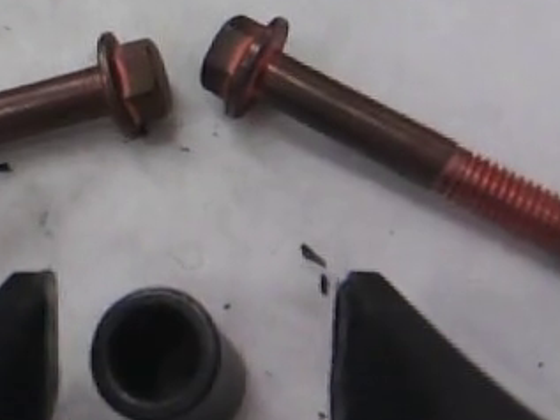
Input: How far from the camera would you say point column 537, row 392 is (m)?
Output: 0.137 m
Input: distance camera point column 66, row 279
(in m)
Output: 0.142 m
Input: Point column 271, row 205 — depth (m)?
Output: 0.145 m
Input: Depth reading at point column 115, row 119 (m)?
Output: 0.142 m
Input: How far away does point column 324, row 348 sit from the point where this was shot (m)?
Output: 0.139 m
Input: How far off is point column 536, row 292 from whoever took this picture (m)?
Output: 0.140 m
